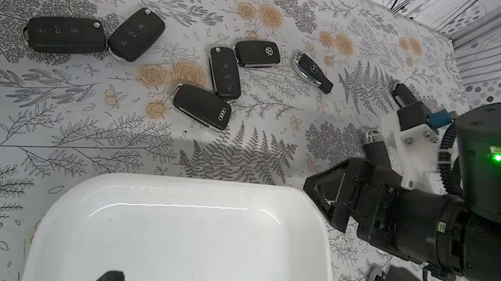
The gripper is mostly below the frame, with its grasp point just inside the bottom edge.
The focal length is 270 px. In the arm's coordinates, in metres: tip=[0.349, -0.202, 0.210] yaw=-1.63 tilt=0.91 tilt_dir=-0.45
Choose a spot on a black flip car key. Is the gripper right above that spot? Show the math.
Black flip car key: pixel (226, 82)
Spot straight below the gripper: (161, 250)
Gap right in the image ≈ 0.055 m
Gap up in the image ≈ 0.180 m
Image right, in the arm's axes = (cos(yaw), sin(yaw)) = (cos(-1.63), sin(-1.63)) = (-0.059, -0.998)
Image up, in the arm's axes = (-sin(yaw), cos(yaw)) = (0.998, -0.059)
Move = gap right × image right + gap up × image up = 0.055 × (-0.059, -0.998) + 0.180 × (0.998, -0.059) = (0.176, -0.066) m
Goal = tip + move = (0.349, -0.202) + (0.176, -0.066) = (0.525, -0.268) m
Distance to move = √(0.176² + (-0.066)²) = 0.188 m
Lined up (within 0.02 m)? 0.188 ≥ 0.02, so no
